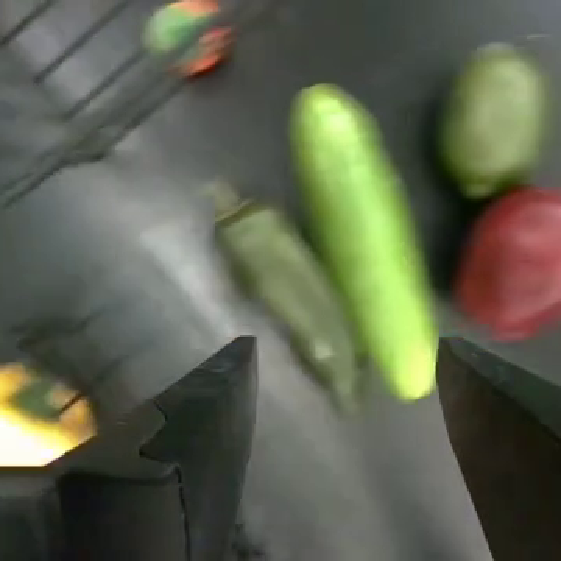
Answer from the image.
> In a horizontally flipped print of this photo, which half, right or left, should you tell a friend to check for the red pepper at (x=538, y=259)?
left
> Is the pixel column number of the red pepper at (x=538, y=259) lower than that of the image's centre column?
no
